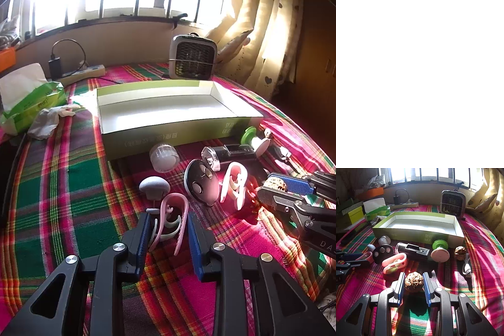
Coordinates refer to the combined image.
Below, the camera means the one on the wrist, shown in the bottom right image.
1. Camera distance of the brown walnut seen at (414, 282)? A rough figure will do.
The brown walnut seen at (414, 282) appears at a camera distance of 0.10 m.
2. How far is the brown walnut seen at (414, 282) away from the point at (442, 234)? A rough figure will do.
The point at (442, 234) lies at a distance from the brown walnut seen at (414, 282) of about 0.11 m.
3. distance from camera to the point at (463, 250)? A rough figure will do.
In this image, the depth of the point at (463, 250) is roughly 0.14 m.
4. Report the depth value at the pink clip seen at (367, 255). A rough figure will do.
The distance from the camera to the pink clip seen at (367, 255) is 0.15 m.
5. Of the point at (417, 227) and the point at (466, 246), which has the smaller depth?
The point at (417, 227) and the point at (466, 246) differ in depth, and the closer of them is the point at (466, 246).
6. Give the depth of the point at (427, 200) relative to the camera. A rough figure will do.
The camera is separated from the point at (427, 200) by 0.57 m.
